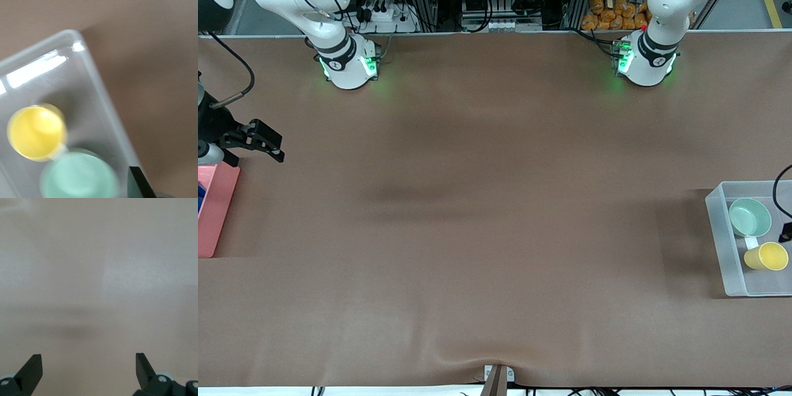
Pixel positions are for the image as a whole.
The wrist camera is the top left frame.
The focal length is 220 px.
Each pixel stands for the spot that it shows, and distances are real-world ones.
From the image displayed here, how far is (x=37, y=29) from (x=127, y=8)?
0.492 ft

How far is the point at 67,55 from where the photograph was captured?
14.53 inches

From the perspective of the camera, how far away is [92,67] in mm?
376

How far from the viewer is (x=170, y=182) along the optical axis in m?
0.436

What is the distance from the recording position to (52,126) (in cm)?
34.7

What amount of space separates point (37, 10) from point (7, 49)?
0.082 m

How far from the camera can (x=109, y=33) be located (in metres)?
0.368

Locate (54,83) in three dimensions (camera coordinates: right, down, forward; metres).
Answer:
(-0.076, -0.028, 0.377)

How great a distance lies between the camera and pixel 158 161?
1.394ft

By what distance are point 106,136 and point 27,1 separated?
26.8 cm

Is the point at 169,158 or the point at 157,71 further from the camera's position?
the point at 169,158

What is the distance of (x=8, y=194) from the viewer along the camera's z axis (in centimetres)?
40.2

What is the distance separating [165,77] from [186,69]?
0.128 ft

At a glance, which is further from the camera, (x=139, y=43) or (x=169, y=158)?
(x=169, y=158)

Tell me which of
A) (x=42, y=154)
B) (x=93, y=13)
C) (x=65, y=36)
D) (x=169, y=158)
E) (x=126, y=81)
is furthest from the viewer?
(x=169, y=158)

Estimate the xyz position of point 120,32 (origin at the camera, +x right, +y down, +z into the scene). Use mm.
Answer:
(34, -110, 369)

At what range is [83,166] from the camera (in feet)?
1.358

